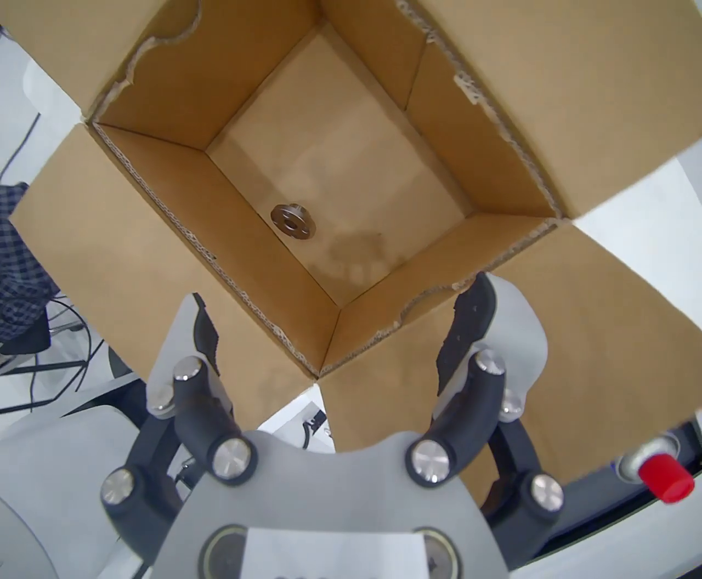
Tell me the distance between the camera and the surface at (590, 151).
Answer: Roughly 14.5 cm.
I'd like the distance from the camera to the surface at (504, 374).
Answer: Roughly 7.4 cm.
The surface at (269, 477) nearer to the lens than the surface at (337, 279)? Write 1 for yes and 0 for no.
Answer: 1
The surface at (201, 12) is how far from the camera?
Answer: Roughly 19.0 cm.
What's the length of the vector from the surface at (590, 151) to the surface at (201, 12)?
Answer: Roughly 30.0 cm.
